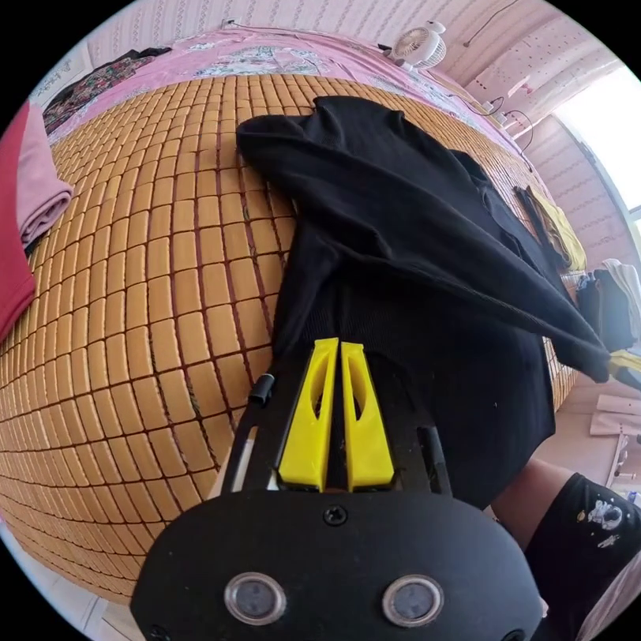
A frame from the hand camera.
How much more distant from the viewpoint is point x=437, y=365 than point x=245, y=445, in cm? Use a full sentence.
The front-to-back separation from point x=245, y=445 back to point x=437, y=365 is 13.8 cm.

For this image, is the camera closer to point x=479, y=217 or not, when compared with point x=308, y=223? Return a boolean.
False

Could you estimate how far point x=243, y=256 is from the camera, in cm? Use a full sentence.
From the lens, point x=243, y=256 is about 18.7 cm away.

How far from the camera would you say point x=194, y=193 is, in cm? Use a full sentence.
The estimated depth of point x=194, y=193 from the camera is 19.0 cm.

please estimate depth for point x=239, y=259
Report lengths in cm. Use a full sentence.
The camera sees point x=239, y=259 at a depth of 18.6 cm.

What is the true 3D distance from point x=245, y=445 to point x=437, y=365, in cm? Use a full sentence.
Taking depth into account, point x=245, y=445 and point x=437, y=365 are 20.2 cm apart.

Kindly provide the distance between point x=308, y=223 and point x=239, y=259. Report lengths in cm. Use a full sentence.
Measured point to point, point x=308, y=223 and point x=239, y=259 are 7.3 cm apart.

